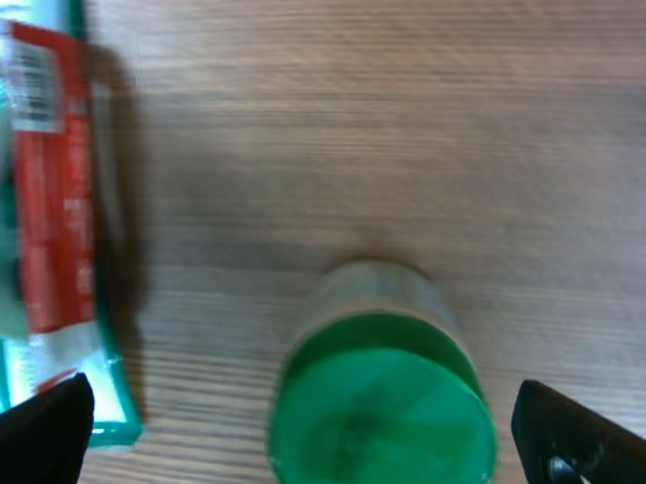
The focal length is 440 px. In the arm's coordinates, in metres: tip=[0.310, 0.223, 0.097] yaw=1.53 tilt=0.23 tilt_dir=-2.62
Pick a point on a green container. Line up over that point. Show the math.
Green container: at (380, 417)
Where the gripper would land: (317, 334)
Gap right in the picture ~ 0.019 m
Gap up in the picture ~ -0.019 m
Picture right, in the arm's axes = (cos(yaw), sin(yaw)) = (cos(1.53), sin(1.53)) = (0.041, 0.999)
Picture up, in the arm's axes = (-sin(yaw), cos(yaw)) = (-0.999, 0.041)
Move = gap right * picture right + gap up * picture up = 0.019 * (0.041, 0.999) + (-0.019) * (-0.999, 0.041) = (0.020, 0.018) m
New position = tip + move = (0.310, 0.223) + (0.020, 0.018) = (0.330, 0.241) m
Length of the move = sqrt(0.020**2 + 0.018**2) = 0.027 m
Lined up already (within 0.02 m)? 0.027 >= 0.02, so no
